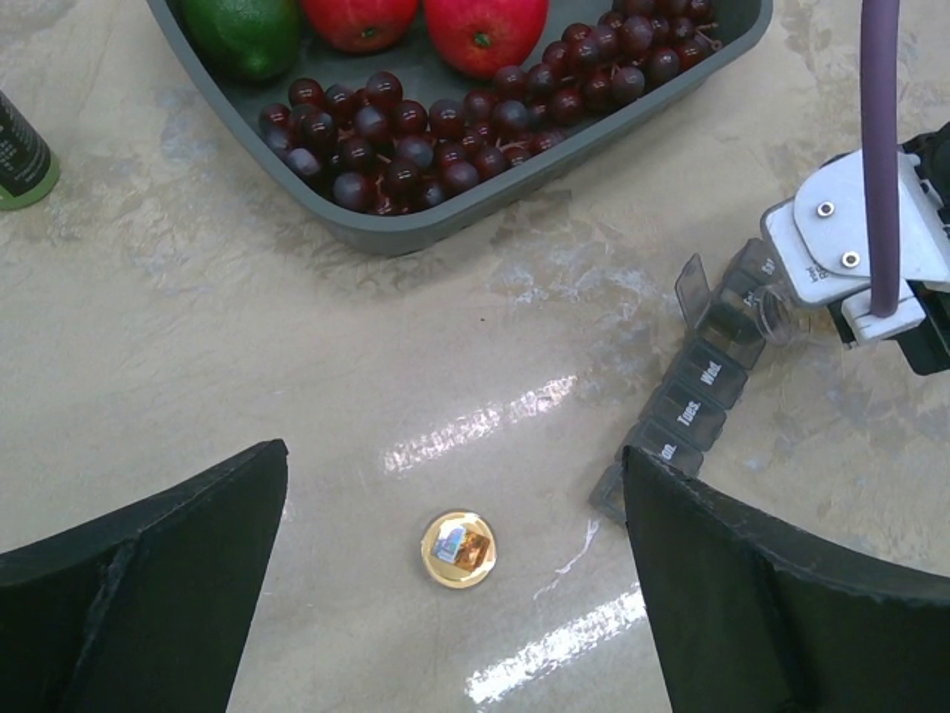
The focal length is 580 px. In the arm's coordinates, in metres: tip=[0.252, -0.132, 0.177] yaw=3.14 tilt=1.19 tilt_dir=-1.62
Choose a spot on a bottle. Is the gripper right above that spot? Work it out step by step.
Bottle: pixel (27, 162)
Spot straight below the gripper: (430, 516)
Offset right in the image ≈ -0.221 m
Offset up in the image ≈ 0.178 m
Image right, in the arm's axes = (cos(yaw), sin(yaw)) = (cos(3.14), sin(3.14)) = (-1.000, 0.002)
Image up, in the arm's axes = (-sin(yaw), cos(yaw)) = (-0.002, -1.000)
Move = offset right × image right + offset up × image up = -0.221 × (-1.000, 0.002) + 0.178 × (-0.002, -1.000) = (0.221, -0.178) m
Goal = tip + move = (0.252, -0.132) + (0.221, -0.178) = (0.473, -0.310) m
Length of the move = √(0.221² + (-0.178)²) = 0.284 m
Lined up (within 0.02 m)? 0.284 ≥ 0.02, so no
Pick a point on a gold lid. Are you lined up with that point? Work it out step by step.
Gold lid: pixel (460, 556)
Spot straight below the gripper: (430, 516)
Offset right in the image ≈ 0.015 m
Offset up in the image ≈ -0.020 m
Image right, in the arm's axes = (cos(yaw), sin(yaw)) = (cos(3.14), sin(3.14)) = (-1.000, 0.002)
Image up, in the arm's axes = (-sin(yaw), cos(yaw)) = (-0.002, -1.000)
Move = offset right × image right + offset up × image up = 0.015 × (-1.000, 0.002) + (-0.020) × (-0.002, -1.000) = (-0.015, 0.020) m
Goal = tip + move = (0.252, -0.132) + (-0.015, 0.020) = (0.237, -0.112) m
Length of the move = √((-0.015)² + 0.020²) = 0.025 m
Lined up (within 0.02 m)? 0.025 ≥ 0.02, so no
